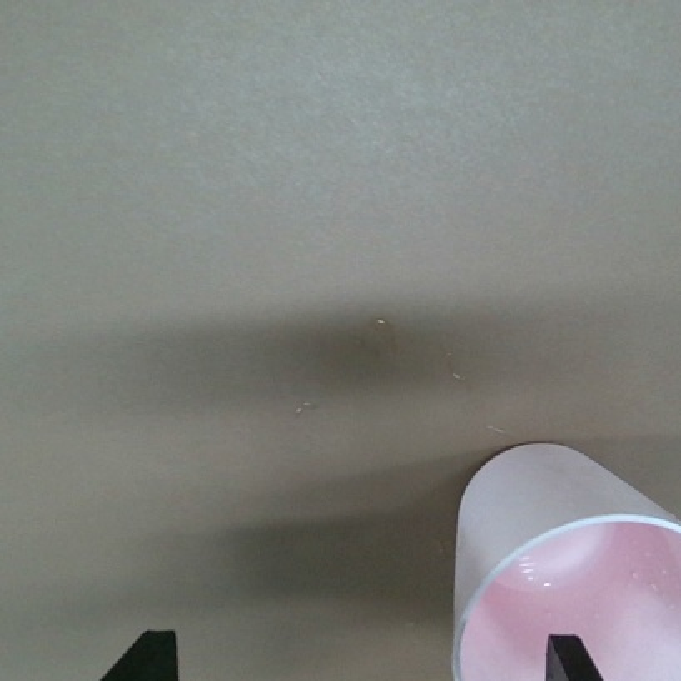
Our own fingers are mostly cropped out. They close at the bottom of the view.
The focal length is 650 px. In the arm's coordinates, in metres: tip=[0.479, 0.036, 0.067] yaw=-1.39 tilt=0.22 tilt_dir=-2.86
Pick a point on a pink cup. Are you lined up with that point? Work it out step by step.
Pink cup: at (598, 625)
Going straight down, the gripper lands at: (371, 510)
Gap right in the image ≈ 0.074 m
Gap up in the image ≈ -0.025 m
Image right, in the arm's axes = (cos(yaw), sin(yaw)) = (cos(-1.39), sin(-1.39)) = (0.180, -0.984)
Image up, in the arm's axes = (-sin(yaw), cos(yaw)) = (0.984, 0.180)
Move = gap right × image right + gap up × image up = 0.074 × (0.180, -0.984) + (-0.025) × (0.984, 0.180) = (-0.011, -0.077) m
Target = tip + move = (0.479, 0.036) + (-0.011, -0.077) = (0.468, -0.041) m
Distance to move = √((-0.011)² + (-0.077)²) = 0.078 m
Lined up (within 0.02 m)? 0.078 ≥ 0.02, so no
